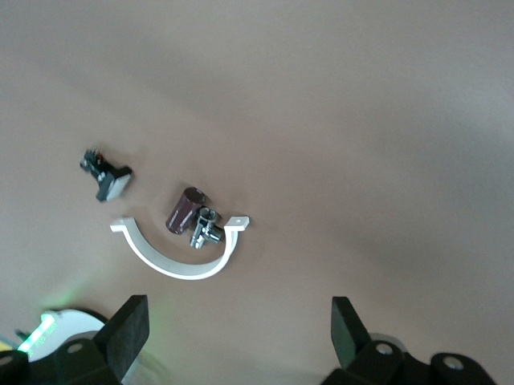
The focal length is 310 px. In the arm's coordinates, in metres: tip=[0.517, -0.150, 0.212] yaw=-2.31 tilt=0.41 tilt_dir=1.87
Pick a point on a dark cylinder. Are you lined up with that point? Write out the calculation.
Dark cylinder: pixel (182, 209)
Going straight down, the gripper lands at: (290, 170)
Offset right in the image: about -0.132 m
Offset up in the image: about -0.053 m
Image right, in the arm's axes = (cos(yaw), sin(yaw)) = (cos(-2.31), sin(-2.31)) = (-0.674, -0.739)
Image up, in the arm's axes = (-sin(yaw), cos(yaw)) = (0.739, -0.674)
Move = offset right * image right + offset up * image up = -0.132 * (-0.674, -0.739) + (-0.053) * (0.739, -0.674) = (0.050, 0.133) m
Goal = tip + move = (0.517, -0.150) + (0.050, 0.133) = (0.567, -0.017) m
Distance to move = sqrt(0.050^2 + 0.133^2) = 0.142 m
Lined up (within 0.02 m)? 0.142 >= 0.02, so no
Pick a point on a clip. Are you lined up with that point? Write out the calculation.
Clip: pixel (173, 263)
Going straight down, the gripper lands at: (290, 170)
Offset right in the image: about -0.172 m
Offset up in the image: about -0.158 m
Image right, in the arm's axes = (cos(yaw), sin(yaw)) = (cos(-2.31), sin(-2.31)) = (-0.674, -0.739)
Image up, in the arm's axes = (-sin(yaw), cos(yaw)) = (0.739, -0.674)
Move = offset right * image right + offset up * image up = -0.172 * (-0.674, -0.739) + (-0.158) * (0.739, -0.674) = (-0.001, 0.234) m
Goal = tip + move = (0.517, -0.150) + (-0.001, 0.234) = (0.516, 0.084) m
Distance to move = sqrt((-0.001)^2 + 0.234^2) = 0.234 m
Lined up (within 0.02 m)? 0.234 >= 0.02, so no
